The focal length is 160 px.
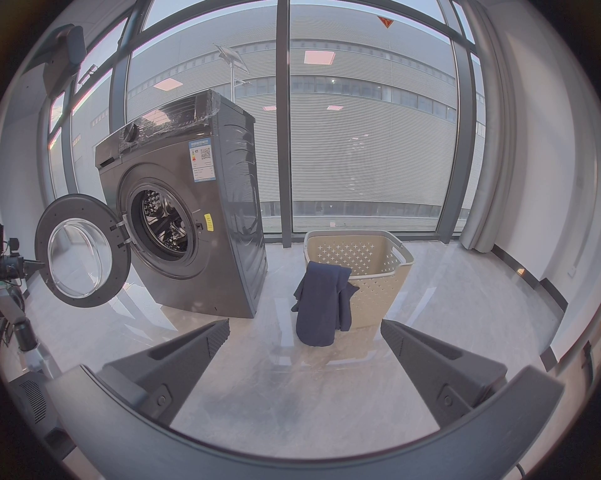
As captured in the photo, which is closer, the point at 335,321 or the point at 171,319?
the point at 335,321

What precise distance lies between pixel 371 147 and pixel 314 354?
1304mm

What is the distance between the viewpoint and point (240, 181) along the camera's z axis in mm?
529

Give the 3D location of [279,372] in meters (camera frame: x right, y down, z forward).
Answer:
(-0.078, 0.481, 0.474)

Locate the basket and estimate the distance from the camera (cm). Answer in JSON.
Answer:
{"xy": [382, 250], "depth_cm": 69.2}

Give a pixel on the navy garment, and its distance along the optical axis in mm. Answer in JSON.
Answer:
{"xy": [322, 303], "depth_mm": 457}

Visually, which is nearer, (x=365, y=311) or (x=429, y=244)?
(x=365, y=311)

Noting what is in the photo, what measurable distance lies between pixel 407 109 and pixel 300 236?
1320 millimetres

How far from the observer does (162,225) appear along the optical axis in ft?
2.236

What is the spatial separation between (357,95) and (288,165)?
0.725 m

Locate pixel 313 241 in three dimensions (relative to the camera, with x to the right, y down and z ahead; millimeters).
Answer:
(51, 9, 677)

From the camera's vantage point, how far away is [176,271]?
1.798 feet

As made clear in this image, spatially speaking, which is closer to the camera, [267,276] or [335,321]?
[335,321]

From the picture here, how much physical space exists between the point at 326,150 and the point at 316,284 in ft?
3.192

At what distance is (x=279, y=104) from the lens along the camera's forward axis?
77.5cm

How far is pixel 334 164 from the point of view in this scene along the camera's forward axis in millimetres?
1097

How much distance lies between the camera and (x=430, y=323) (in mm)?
594

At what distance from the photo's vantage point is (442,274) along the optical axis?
0.885 m

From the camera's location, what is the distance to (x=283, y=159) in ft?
3.060
